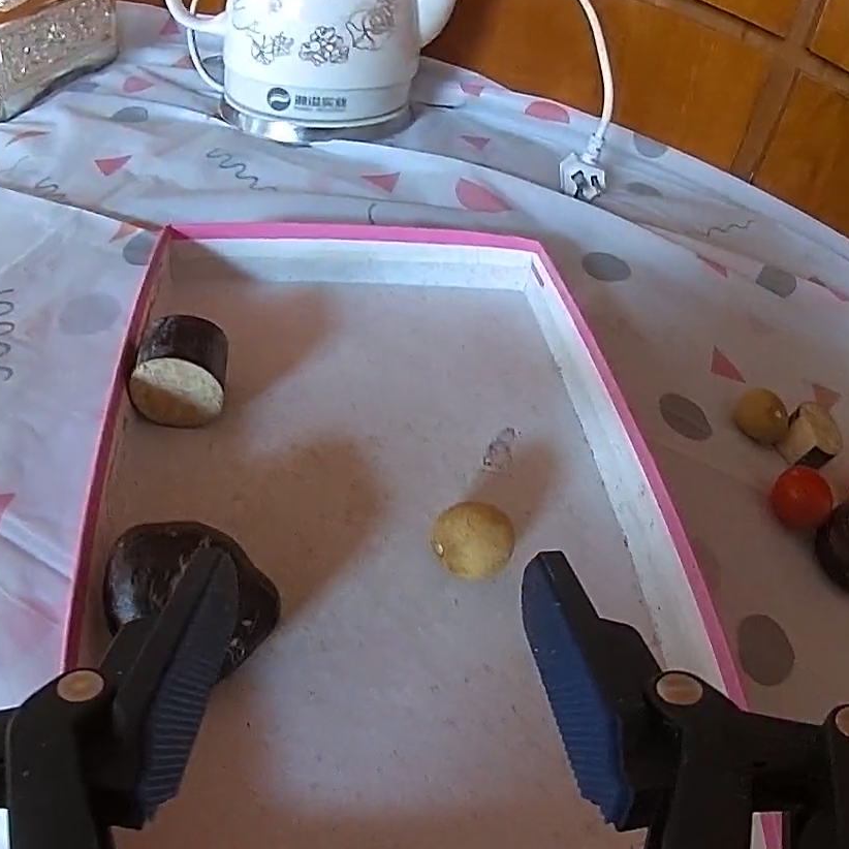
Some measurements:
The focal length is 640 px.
A robot must reject the incorrect claim about distance to the camera. Which does it reject: the white kettle located at (327, 18) is nearer or the small pale round fruit located at (471, 535) is nearer?
=> the white kettle is nearer
Which fits the blank to make this false, farther from or closer to: 'the small pale round fruit located at (471, 535) is ___ the camera than the white kettle located at (327, 18)'?
=> farther from
If the image is revealed gradually from the bottom up, which of the white kettle located at (327, 18) or the cut dark cylinder located at (178, 377) appears last?
=> the white kettle
A tight bounding box around the small pale round fruit located at (471, 535) must grow to also include the white kettle located at (327, 18). Which side edge has to be pushed outward, the left or right one?
=> left
Measuring distance in pixels from the image's bottom edge, which of the white kettle located at (327, 18) or the cut dark cylinder located at (178, 377) is farther?
=> the white kettle
Numbering the items starting from the image's right edge, which gets number 1, the white kettle located at (327, 18) or the cut dark cylinder located at (178, 377)?
=> the white kettle
